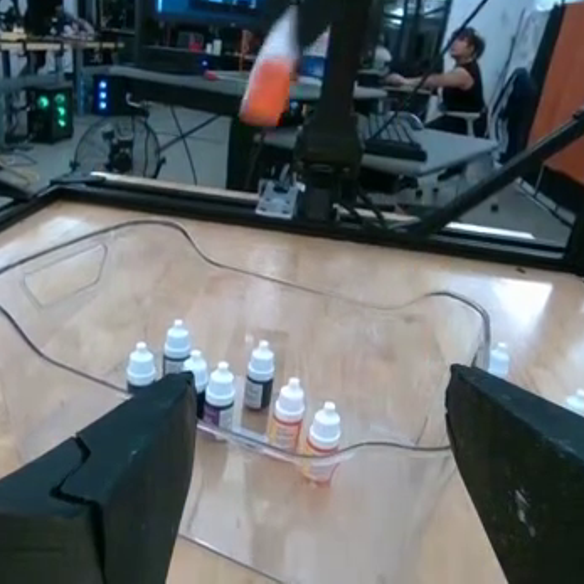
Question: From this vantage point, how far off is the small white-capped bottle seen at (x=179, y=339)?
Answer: Around 38.6 cm.

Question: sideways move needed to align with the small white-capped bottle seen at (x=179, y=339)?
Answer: Left by 7.3 cm.

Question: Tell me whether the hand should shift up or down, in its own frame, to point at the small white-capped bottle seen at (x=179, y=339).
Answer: Down.

